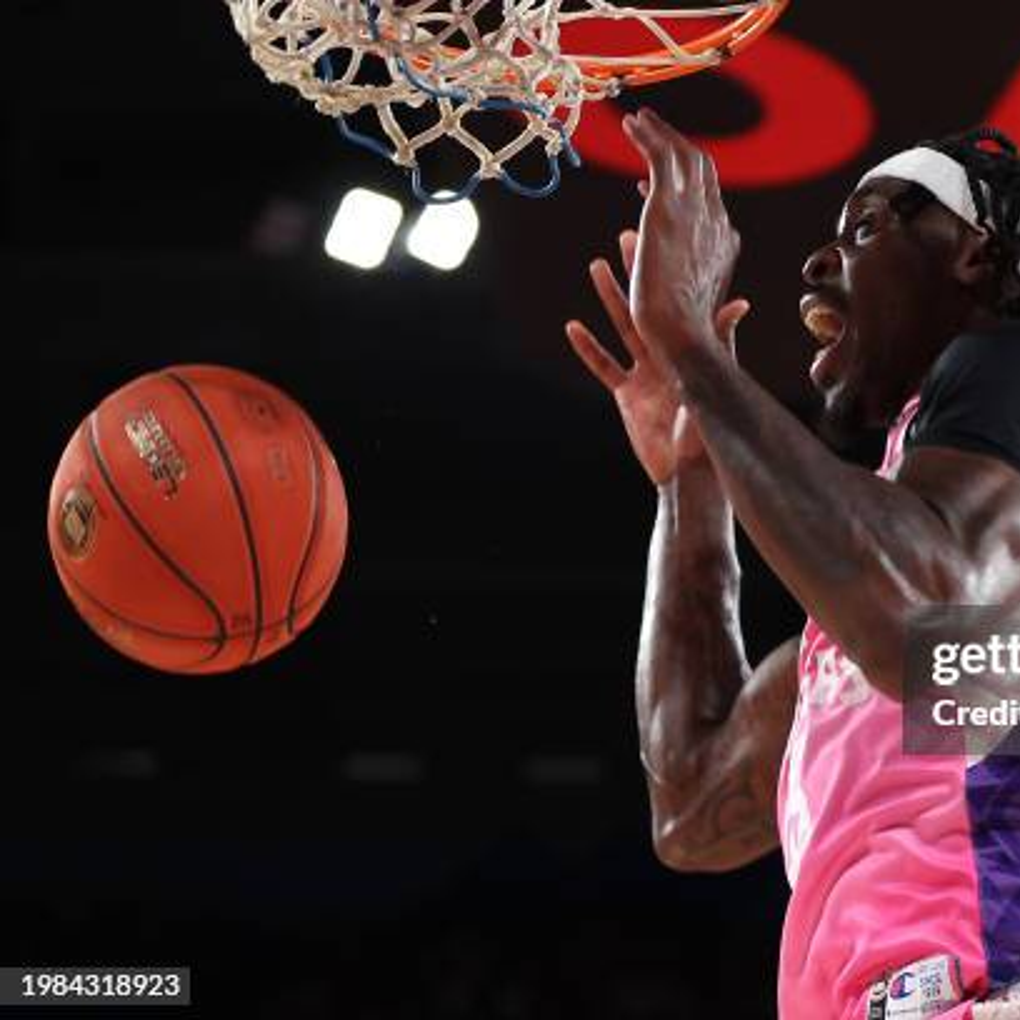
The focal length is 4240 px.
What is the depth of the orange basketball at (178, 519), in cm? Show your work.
Edges: (196, 364), (196, 676)
Actual span: about 26.0 cm
Span in the image = 676 - 364 = 312 px
Distance = focal length * actual span / span in the image = 4240 * 26.0 / 312 = 353.3 cm
